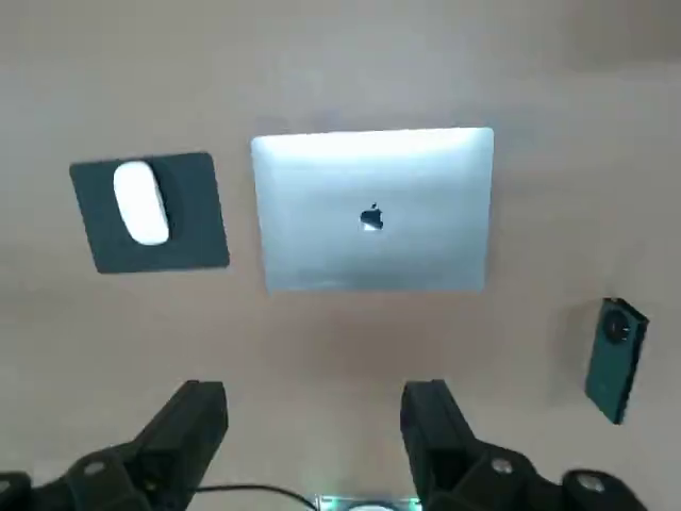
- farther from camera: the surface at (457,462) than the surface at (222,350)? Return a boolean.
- False
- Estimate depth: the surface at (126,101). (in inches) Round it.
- Roughly 21 inches from the viewpoint.
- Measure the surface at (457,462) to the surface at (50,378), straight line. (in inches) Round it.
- Approximately 31 inches.
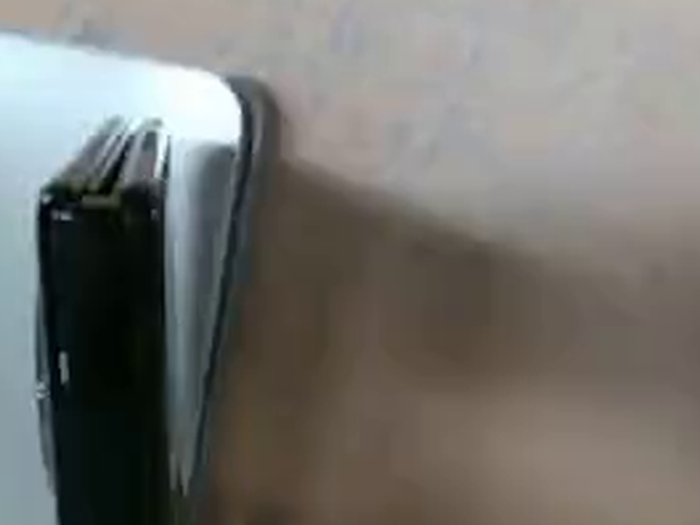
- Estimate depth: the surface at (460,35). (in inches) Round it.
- Roughly 7 inches from the viewpoint.
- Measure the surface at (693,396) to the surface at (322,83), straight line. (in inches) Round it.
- Approximately 3 inches.
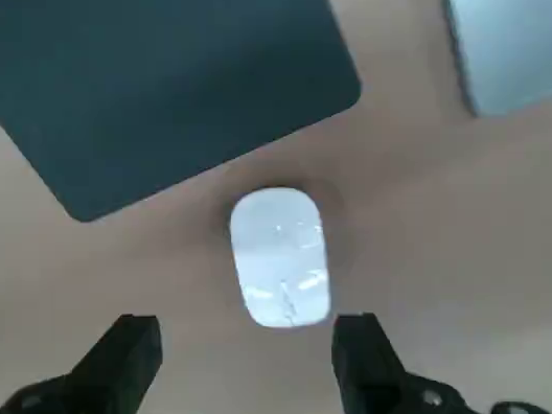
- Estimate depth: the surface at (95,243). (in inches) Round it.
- Roughly 11 inches from the viewpoint.
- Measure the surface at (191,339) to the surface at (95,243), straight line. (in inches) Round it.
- Approximately 4 inches.
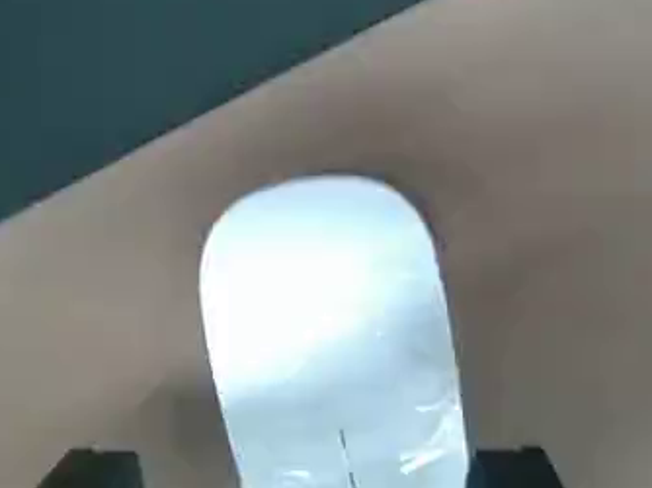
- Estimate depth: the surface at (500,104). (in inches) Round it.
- Roughly 7 inches from the viewpoint.
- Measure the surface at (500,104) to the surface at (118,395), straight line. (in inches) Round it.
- Approximately 5 inches.
